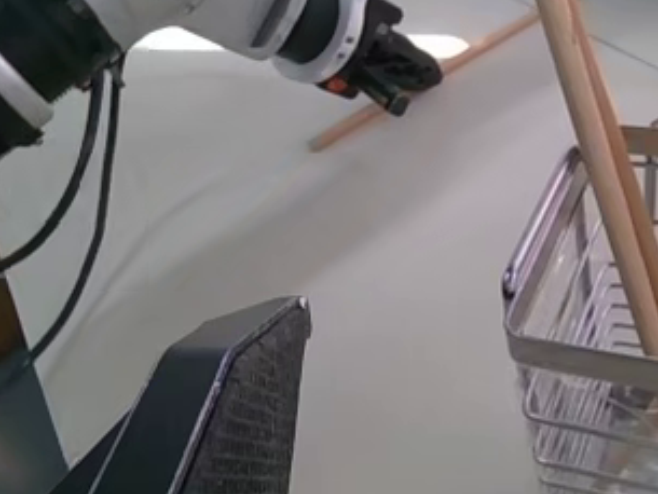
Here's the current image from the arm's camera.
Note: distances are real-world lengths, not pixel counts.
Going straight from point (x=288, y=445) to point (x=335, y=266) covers 0.35 m.
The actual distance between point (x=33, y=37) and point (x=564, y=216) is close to 0.24 m.
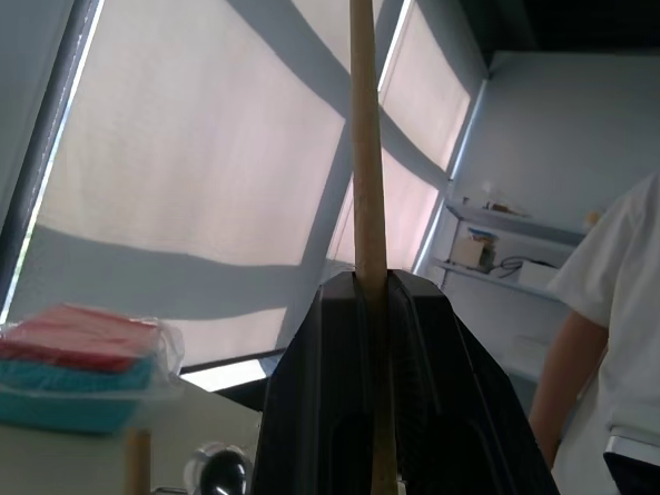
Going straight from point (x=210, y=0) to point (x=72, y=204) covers 0.56 m.
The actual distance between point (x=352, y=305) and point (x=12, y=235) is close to 0.97 m.
